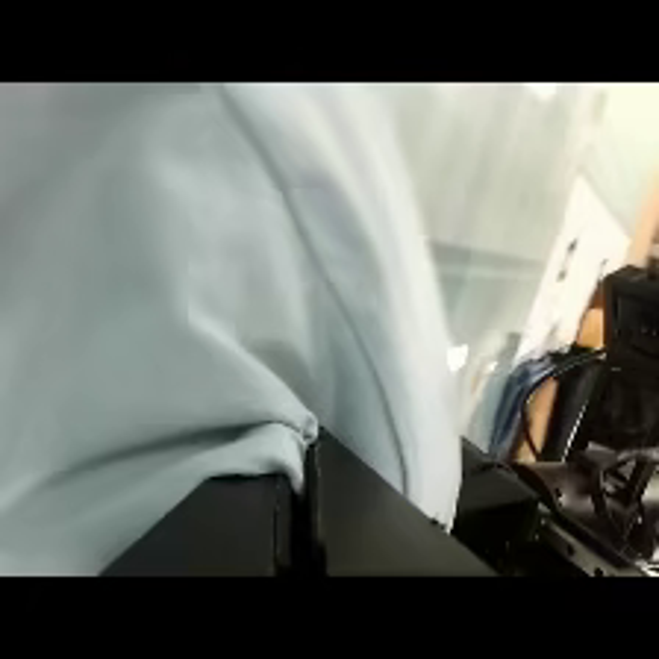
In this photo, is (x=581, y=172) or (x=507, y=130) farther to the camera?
(x=581, y=172)

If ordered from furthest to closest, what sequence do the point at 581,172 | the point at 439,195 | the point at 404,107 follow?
1. the point at 581,172
2. the point at 439,195
3. the point at 404,107

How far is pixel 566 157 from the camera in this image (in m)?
0.77

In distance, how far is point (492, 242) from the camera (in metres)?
0.63

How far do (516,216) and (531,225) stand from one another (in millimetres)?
64

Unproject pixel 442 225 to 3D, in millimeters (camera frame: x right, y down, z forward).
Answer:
(96, -83, 503)

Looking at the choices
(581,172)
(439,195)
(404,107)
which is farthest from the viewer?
(581,172)

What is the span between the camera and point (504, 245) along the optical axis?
0.66 meters

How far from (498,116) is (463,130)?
0.236 ft

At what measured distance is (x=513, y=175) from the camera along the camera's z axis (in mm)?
615

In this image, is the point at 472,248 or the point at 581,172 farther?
the point at 581,172

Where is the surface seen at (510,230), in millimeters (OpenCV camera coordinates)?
(191, -104, 665)

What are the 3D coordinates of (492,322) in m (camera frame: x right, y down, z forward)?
(0.185, -0.019, 0.706)

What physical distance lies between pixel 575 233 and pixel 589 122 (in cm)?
17.6

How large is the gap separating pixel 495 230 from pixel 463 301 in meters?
0.08

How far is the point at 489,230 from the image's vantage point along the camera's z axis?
1.984 feet

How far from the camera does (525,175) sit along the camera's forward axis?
2.131ft

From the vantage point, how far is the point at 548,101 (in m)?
0.64

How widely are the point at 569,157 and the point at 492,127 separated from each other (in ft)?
0.97

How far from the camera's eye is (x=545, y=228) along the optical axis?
782 mm

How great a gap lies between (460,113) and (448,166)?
3.4cm

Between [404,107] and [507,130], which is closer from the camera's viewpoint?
[404,107]

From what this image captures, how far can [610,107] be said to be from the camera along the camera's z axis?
891mm
